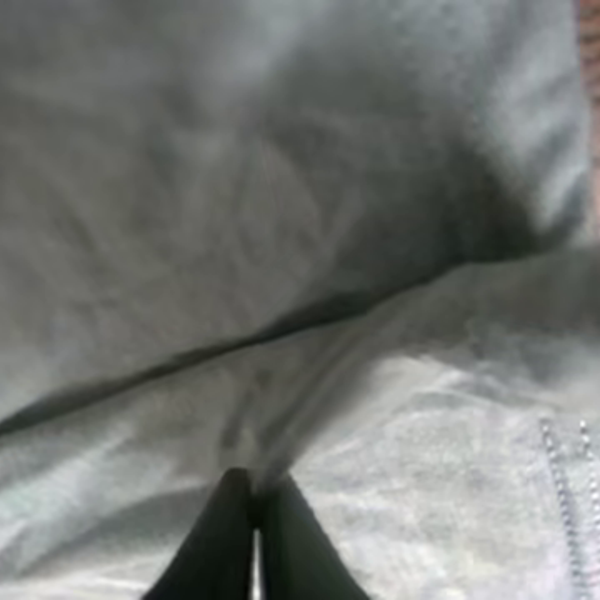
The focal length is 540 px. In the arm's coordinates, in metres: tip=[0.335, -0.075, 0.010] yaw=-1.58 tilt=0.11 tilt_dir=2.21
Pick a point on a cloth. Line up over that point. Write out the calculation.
Cloth: at (162, 242)
Spot straight below the gripper: (262, 426)
Offset right in the picture ≈ -0.018 m
Offset up in the picture ≈ 0.039 m
Picture right, in the arm's axes = (cos(yaw), sin(yaw)) = (cos(-1.58), sin(-1.58)) = (-0.009, -1.000)
Picture up, in the arm's axes = (-sin(yaw), cos(yaw)) = (1.000, -0.009)
Move = offset right × picture right + offset up × picture up = -0.018 × (-0.009, -1.000) + 0.039 × (1.000, -0.009) = (0.039, 0.018) m
New position = tip + move = (0.335, -0.075) + (0.039, 0.018) = (0.374, -0.057) m
Distance to move = √(0.039² + 0.018²) = 0.043 m
Lined up before the move (within 0.02 m)? 0.043 ≥ 0.02, so no
